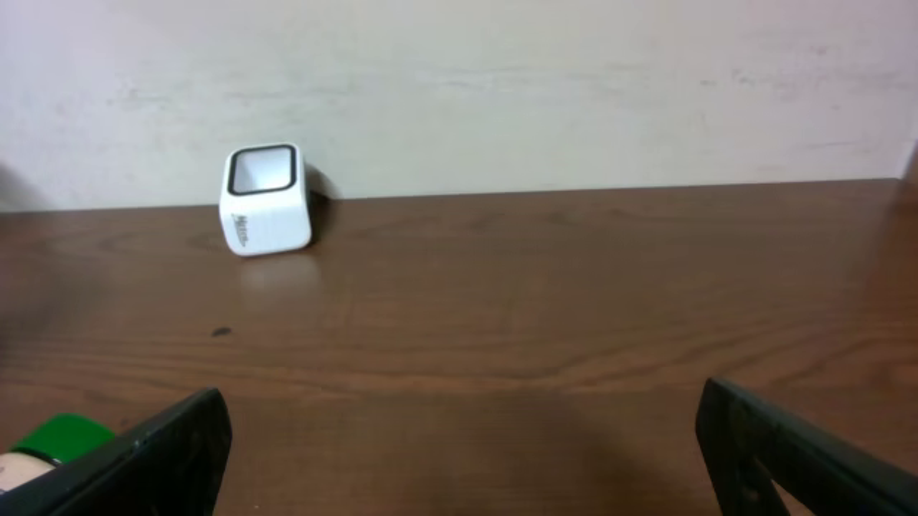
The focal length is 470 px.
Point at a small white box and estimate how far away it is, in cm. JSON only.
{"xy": [266, 192], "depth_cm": 47.5}
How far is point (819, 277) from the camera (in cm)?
41.0
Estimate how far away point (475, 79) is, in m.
0.531
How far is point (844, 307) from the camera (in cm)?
37.2
